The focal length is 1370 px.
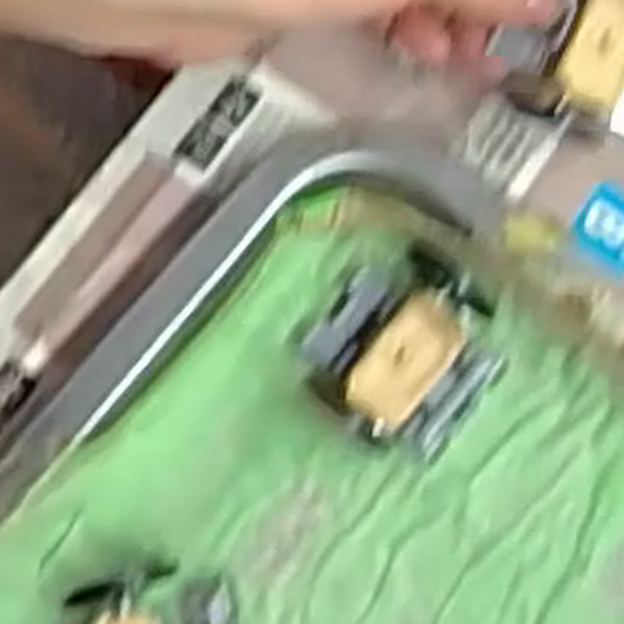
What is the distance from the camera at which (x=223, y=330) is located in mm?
365

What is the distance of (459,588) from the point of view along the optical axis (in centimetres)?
35.3

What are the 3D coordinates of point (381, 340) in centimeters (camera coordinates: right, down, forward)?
(1.7, 0.7, 34.3)

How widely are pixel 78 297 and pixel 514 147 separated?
0.406 feet

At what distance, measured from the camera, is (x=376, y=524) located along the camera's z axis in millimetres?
357

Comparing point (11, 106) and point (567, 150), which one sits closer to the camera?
point (567, 150)

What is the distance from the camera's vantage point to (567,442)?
35.5 centimetres

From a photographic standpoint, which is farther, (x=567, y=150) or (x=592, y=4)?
(x=567, y=150)

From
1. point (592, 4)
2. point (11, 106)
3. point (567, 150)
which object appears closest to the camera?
point (592, 4)

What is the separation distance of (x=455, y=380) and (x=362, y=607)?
62mm

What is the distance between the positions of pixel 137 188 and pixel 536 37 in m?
0.118

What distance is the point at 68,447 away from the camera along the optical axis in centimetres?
34.3

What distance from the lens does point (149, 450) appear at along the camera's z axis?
1.191ft

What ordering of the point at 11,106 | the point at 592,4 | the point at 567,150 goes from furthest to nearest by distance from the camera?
1. the point at 11,106
2. the point at 567,150
3. the point at 592,4

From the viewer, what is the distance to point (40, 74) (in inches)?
48.41

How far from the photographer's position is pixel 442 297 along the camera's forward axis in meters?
0.341

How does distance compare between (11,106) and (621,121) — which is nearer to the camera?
(621,121)

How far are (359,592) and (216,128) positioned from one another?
12.9 centimetres

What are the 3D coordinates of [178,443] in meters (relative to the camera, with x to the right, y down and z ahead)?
(-0.034, 0.033, 0.363)

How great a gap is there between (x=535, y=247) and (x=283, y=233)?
0.212ft

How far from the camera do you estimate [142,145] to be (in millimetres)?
387

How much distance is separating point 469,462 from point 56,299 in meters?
0.118

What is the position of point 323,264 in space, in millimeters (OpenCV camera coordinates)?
(3, -13, 366)
